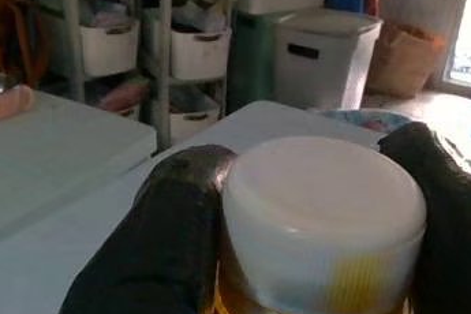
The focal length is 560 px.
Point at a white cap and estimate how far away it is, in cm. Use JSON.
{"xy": [324, 215], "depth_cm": 6.7}
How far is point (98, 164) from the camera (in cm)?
100.0
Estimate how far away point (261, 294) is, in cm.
7.0
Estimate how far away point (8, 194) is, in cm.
89.4
